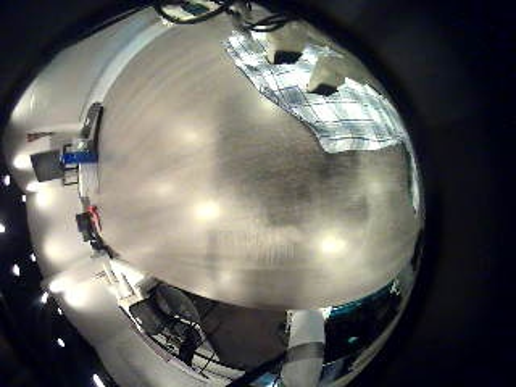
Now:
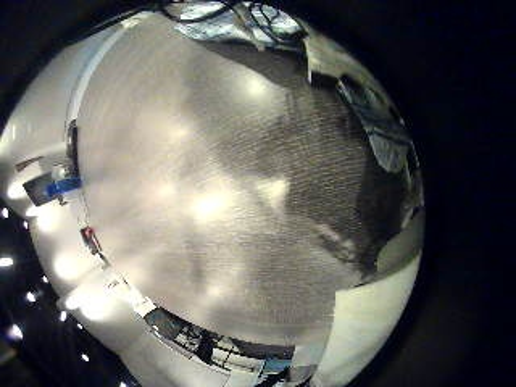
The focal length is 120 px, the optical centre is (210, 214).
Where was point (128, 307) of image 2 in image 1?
[112, 299]
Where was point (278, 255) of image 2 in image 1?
[277, 185]
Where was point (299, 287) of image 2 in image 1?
[293, 213]
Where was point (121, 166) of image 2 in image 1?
[171, 136]
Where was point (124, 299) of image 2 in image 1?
[110, 290]
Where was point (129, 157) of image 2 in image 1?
[182, 129]
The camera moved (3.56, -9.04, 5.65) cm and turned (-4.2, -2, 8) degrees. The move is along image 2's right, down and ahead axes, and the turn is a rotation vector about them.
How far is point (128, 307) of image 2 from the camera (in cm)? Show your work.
In image 1: (112, 299)
Lens distortion: too large to triangulate
Estimated depth ≈ 244.8 cm
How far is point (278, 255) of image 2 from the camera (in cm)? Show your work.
In image 1: (277, 185)
Lens distortion: too large to triangulate
Estimated depth ≈ 8.0 cm
